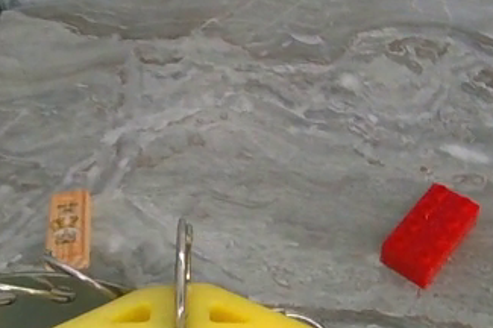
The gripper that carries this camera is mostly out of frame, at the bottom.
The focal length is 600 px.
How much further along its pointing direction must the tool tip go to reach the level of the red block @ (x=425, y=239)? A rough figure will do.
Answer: Estimated 9 inches.
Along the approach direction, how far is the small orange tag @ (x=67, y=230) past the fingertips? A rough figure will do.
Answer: The small orange tag @ (x=67, y=230): 11 inches.
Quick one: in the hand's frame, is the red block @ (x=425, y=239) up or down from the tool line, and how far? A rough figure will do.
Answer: In the gripper's own frame, the vertical correction needed to align with the red block @ (x=425, y=239) is 6 inches down.
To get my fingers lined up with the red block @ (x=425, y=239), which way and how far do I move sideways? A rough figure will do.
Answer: 6 inches to the right to line up with the red block @ (x=425, y=239).
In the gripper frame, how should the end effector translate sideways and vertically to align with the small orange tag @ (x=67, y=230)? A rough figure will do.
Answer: The in-plane displacement from the gripper axis to the small orange tag @ (x=67, y=230) amounts to 3 inches to the left and 8 inches down.
